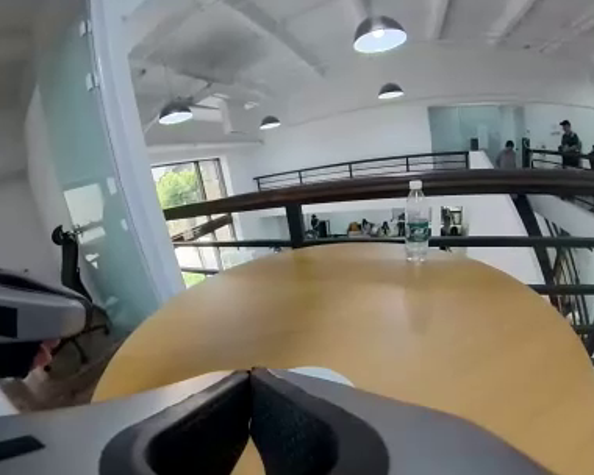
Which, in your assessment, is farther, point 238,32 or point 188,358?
point 238,32

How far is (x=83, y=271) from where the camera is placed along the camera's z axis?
5.200 feet

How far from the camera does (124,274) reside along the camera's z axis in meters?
1.239

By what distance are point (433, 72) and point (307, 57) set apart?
9.740ft

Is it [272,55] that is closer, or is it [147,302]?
[147,302]

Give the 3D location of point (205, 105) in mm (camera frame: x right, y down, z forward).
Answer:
(-1643, -2535, 3940)

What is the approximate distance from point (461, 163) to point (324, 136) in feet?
11.748

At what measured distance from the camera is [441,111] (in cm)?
516.3

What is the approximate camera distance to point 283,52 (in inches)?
166.42

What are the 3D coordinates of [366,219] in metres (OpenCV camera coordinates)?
(1.707, -0.444, 5.807)

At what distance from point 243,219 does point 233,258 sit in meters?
2.522

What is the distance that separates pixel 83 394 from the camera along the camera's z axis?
103.3cm

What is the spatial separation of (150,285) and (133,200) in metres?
0.483

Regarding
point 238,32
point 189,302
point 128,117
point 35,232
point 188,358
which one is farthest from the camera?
point 238,32

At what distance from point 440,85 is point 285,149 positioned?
14.192 ft

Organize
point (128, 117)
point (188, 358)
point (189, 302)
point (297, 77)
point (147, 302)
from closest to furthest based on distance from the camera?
1. point (188, 358)
2. point (189, 302)
3. point (128, 117)
4. point (147, 302)
5. point (297, 77)

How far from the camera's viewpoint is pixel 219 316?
0.557 meters

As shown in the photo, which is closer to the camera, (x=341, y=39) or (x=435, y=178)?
(x=435, y=178)

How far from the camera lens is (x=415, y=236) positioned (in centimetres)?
66.4

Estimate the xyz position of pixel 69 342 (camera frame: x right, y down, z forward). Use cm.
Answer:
(-221.0, 104.4, 154.1)

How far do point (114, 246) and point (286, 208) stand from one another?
1094 millimetres

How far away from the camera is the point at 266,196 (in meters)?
1.010

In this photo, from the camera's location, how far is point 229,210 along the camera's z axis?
1116 mm
